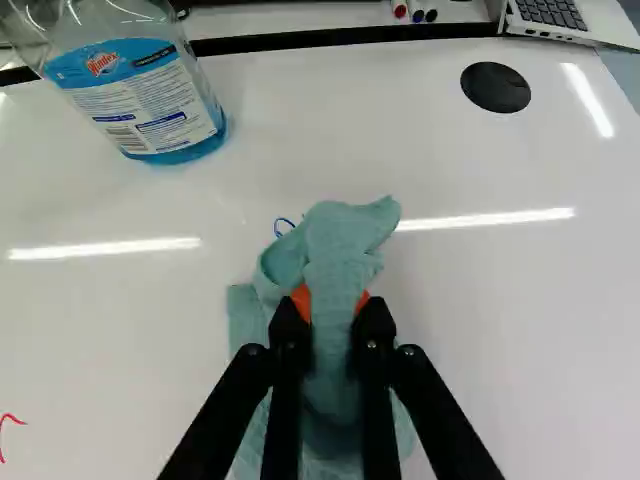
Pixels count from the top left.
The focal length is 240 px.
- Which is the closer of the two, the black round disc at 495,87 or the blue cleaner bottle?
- the blue cleaner bottle
